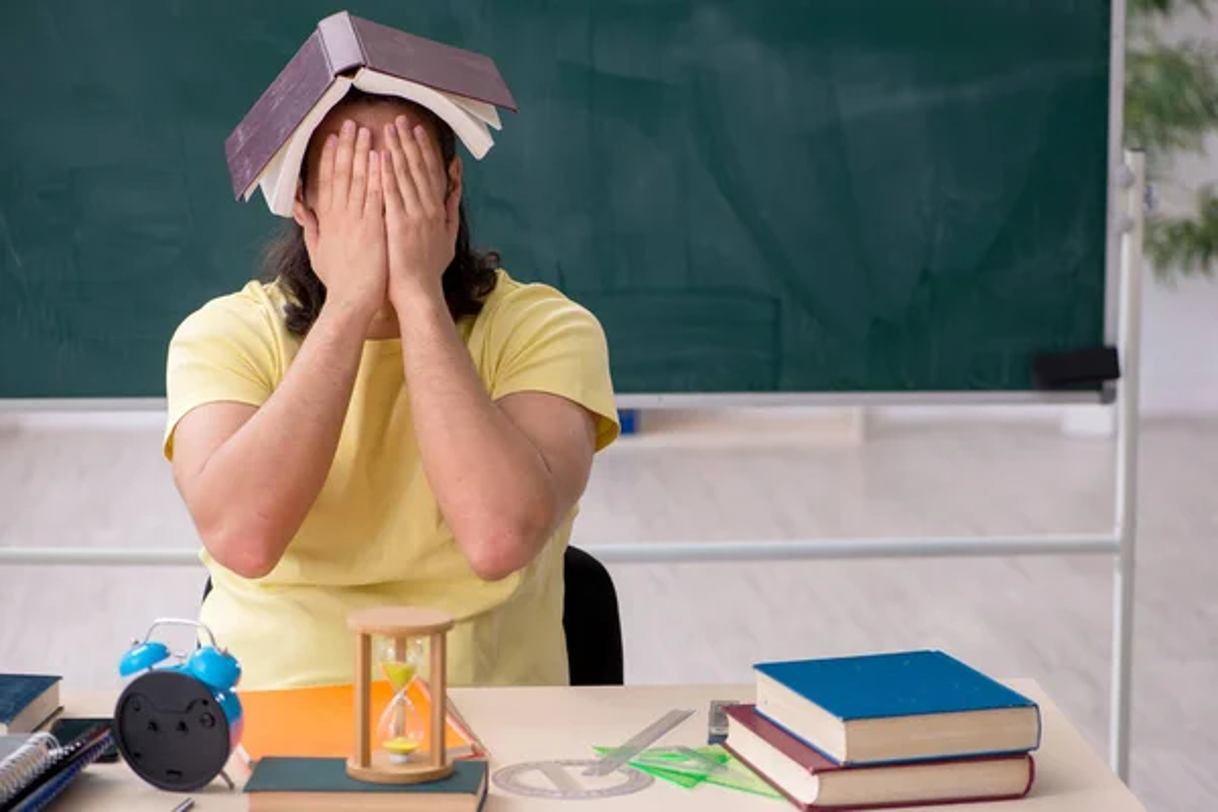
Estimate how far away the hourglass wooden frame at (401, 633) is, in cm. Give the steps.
Edge pixels: (400, 607), (399, 784)
Actual size ≈ 13.4 cm
Size in pixels = sqrt((400 - 399)^2 + (784 - 607)^2) = 177 px
Focal length ≈ 3080 px
Distance = focal length * actual size / size in pixels = 3080 * 13.4 / 177 = 233.2 cm
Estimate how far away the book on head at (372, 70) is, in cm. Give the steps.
Edge pixels: (224, 156), (500, 73)
Actual size ≈ 27.1 cm
Size in pixels = sqrt((500 - 224)^2 + (156 - 73)^2) = 288 px
Distance = focal length * actual size / size in pixels = 3080 * 27.1 / 288 = 289.8 cm
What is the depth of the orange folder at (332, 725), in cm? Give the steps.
Edge pixels: (240, 743), (478, 740)
Actual size ≈ 19.6 cm
Size in pixels = sqrt((478 - 240)^2 + (743 - 740)^2) = 238 px
Distance = focal length * actual size / size in pixels = 3080 * 19.6 / 238 = 253.6 cm
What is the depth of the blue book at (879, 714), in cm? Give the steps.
Edge pixels: (768, 720), (1030, 698)
Actual size ≈ 20.7 cm
Size in pixels = sqrt((1030 - 768)^2 + (720 - 698)^2) = 263 px
Distance = focal length * actual size / size in pixels = 3080 * 20.7 / 263 = 242.4 cm
